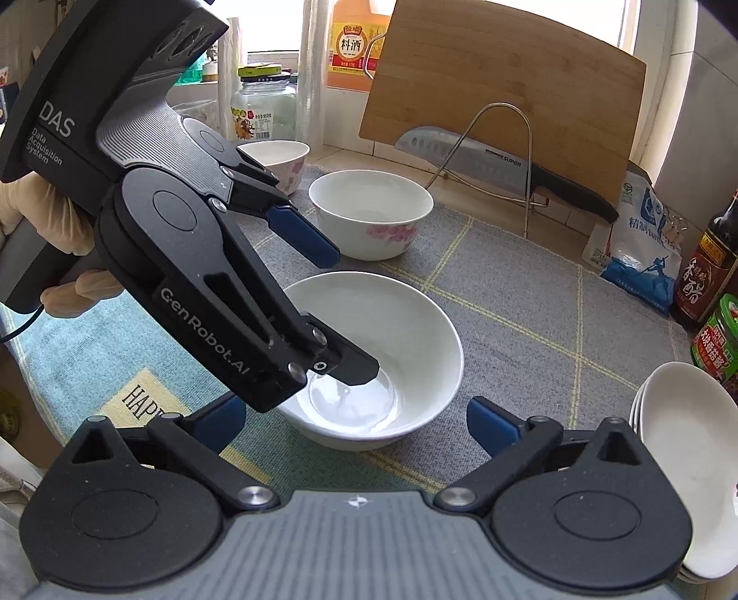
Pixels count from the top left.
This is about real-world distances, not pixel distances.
* **Euclidean distance the point at 487,51 to the point at 225,256:** 443 mm.
* **farther object (the point at 487,231 | the point at 225,256):** The point at 487,231.
* **nearer of the point at 186,226 and the point at 368,416:** The point at 186,226.
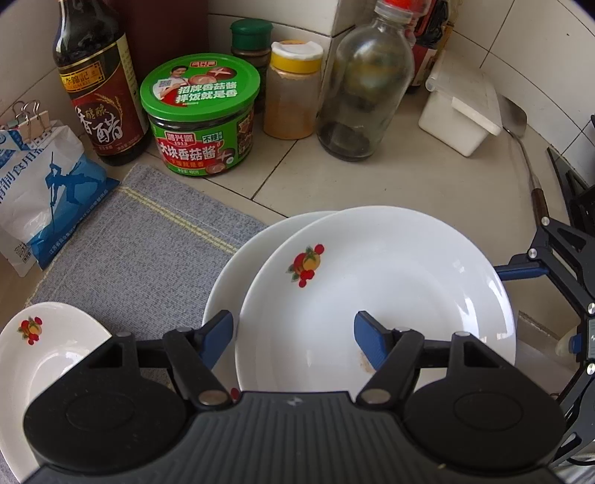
* **Euclidean distance the point at 146,321 to the point at 351,73:** 250 mm.
* **farther object (the point at 298,130 | the point at 146,321):** The point at 298,130.
* **nearer of the point at 270,10 and the point at 431,275:** The point at 431,275.
